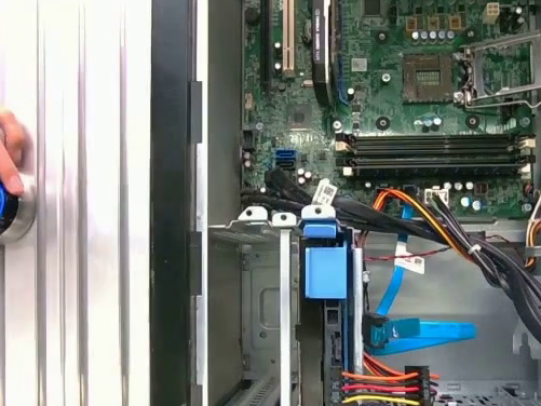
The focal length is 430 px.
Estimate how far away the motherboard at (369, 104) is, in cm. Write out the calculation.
Physical span ≈ 24.2 cm
Opposite edges: (243, 103), (533, 107)
Span in pixels = sqrt((533 - 243)^2 + (107 - 103)^2) = 290 px
Distance = focal length * physical span / span in pixels = 430 * 24.2 / 290 = 35.9 cm
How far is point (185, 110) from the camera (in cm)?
20.8
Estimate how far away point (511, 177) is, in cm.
35.5
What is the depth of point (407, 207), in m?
0.32
